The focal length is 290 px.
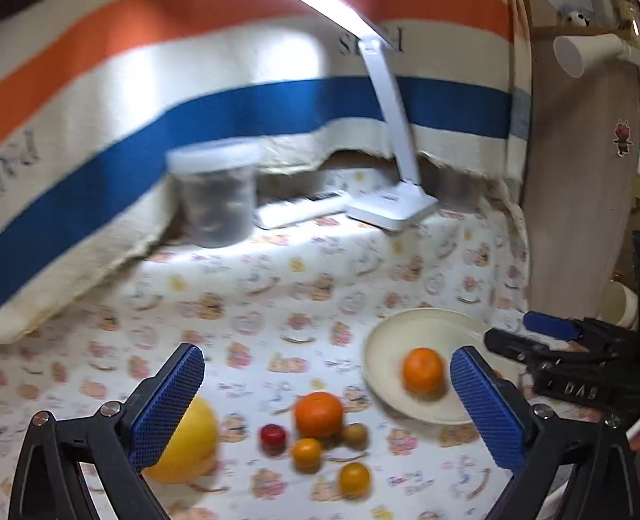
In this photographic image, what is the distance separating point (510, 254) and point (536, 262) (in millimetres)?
52

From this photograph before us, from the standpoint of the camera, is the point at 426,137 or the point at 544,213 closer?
the point at 426,137

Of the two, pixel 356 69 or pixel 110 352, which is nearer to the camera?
pixel 110 352

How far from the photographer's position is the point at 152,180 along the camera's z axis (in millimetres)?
249

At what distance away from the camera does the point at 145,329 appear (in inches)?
11.46

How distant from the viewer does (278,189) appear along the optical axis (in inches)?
15.96

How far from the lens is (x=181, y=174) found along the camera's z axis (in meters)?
0.262

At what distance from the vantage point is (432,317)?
388 millimetres

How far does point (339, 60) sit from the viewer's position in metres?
0.333

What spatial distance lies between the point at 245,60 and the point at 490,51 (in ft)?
0.946

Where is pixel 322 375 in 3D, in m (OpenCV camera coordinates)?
(0.003, 0.136, 0.325)

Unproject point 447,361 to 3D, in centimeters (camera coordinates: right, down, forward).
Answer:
(15.7, 12.6, 32.4)

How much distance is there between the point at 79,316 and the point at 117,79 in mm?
259

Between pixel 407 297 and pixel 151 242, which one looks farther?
pixel 407 297

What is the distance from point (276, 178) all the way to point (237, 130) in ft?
0.339

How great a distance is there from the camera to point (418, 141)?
34.5 centimetres

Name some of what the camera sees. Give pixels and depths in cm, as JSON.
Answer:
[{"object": "yellow apple", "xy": [193, 443], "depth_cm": 17.5}, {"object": "plate", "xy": [393, 339], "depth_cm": 36.3}]

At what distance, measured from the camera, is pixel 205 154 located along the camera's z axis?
0.820 ft
